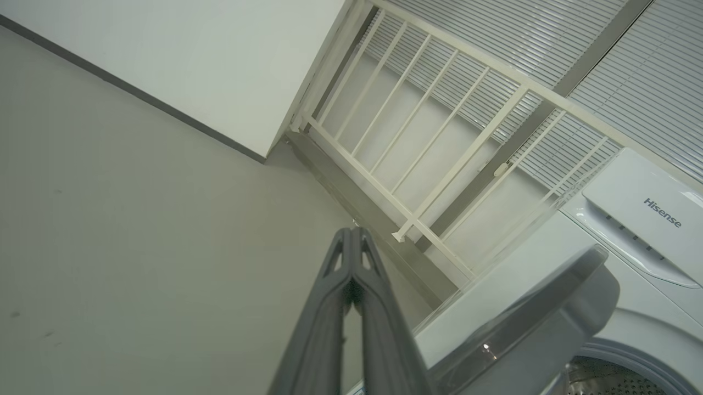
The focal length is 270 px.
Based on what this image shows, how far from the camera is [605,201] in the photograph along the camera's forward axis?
1.073ft

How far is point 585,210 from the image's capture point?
33.9cm

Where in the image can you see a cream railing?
(459,163)
